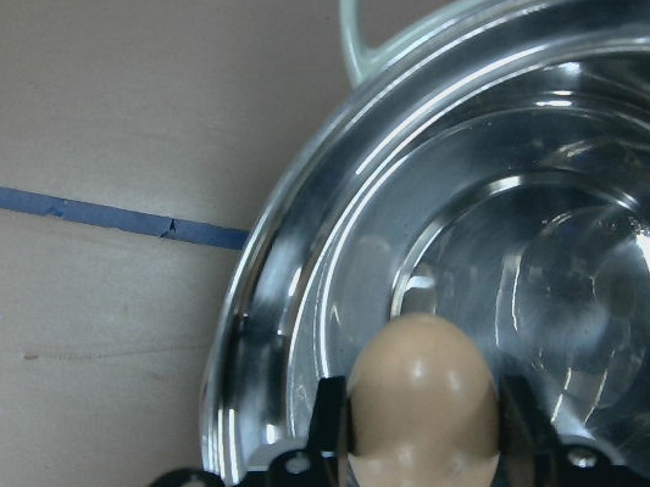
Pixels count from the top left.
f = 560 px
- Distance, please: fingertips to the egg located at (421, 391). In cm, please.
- Estimated at 1.9 cm.
